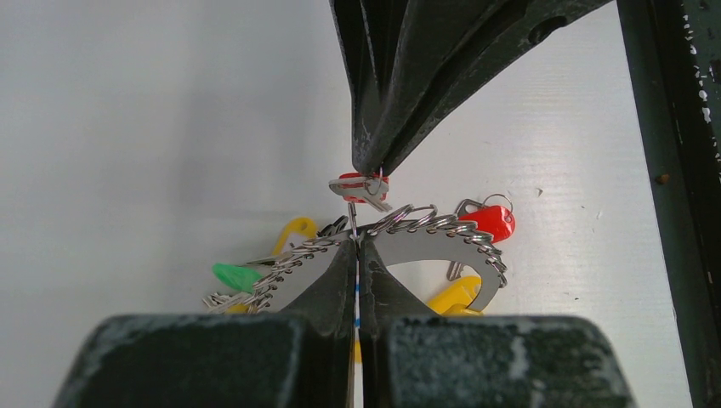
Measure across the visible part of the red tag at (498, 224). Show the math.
Physical size ≈ 2.5 cm
Endpoints: (478, 209), (511, 234)
Apparent size = √((511 − 478)² + (234 − 209)²) = 41 px
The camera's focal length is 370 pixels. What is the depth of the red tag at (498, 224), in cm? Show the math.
Distance = focal length × physical size ÷ apparent size = 370 × 2.5 ÷ 41 = 22.6 cm
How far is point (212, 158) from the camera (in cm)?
25.7
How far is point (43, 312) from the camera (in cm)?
23.8
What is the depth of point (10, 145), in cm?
27.1
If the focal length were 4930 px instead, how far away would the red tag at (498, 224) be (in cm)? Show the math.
Distance = focal length × physical size ÷ apparent size = 4930 × 2.5 ÷ 41 = 300.6 cm
